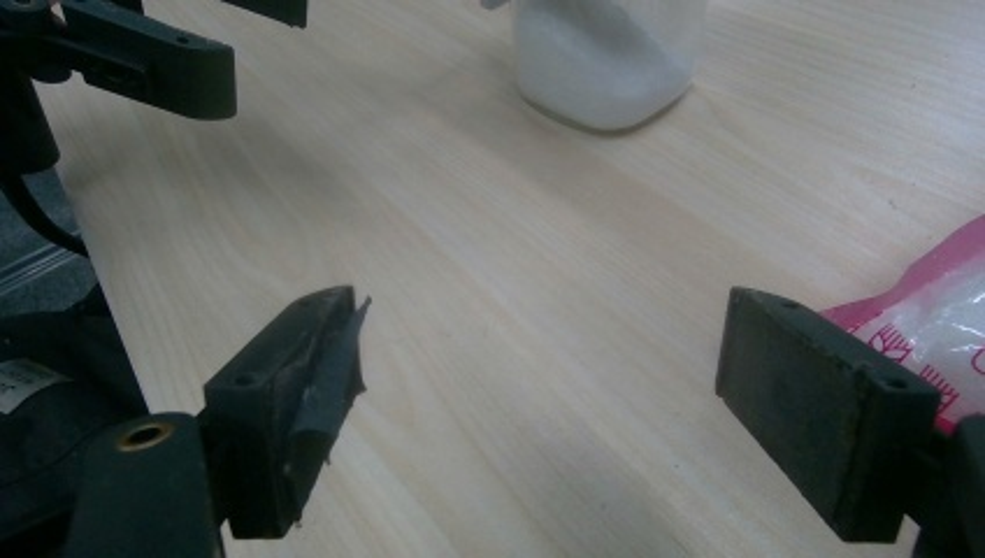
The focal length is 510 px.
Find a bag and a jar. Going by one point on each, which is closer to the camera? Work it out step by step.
Bag: at (930, 315), depth ~ 12.1 cm
Jar: at (602, 59), depth ~ 20.1 cm
Comparison: 12.1 < 20.1
Closer to the camera: bag
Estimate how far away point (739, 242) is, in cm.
18.2
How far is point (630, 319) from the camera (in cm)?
16.7
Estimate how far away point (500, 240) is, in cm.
19.4
